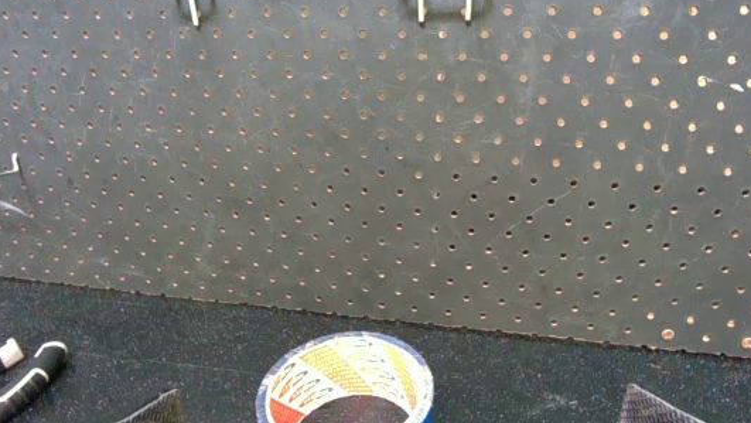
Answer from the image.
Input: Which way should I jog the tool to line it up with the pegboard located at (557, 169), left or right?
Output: Right.
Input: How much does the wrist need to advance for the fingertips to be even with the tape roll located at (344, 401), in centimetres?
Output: 14.2 centimetres.
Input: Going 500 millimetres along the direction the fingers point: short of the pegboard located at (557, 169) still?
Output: No.
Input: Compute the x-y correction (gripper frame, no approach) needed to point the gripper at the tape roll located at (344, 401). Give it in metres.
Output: Left by 0.041 metres; down by 0.151 metres.
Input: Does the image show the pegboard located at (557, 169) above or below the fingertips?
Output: Above.
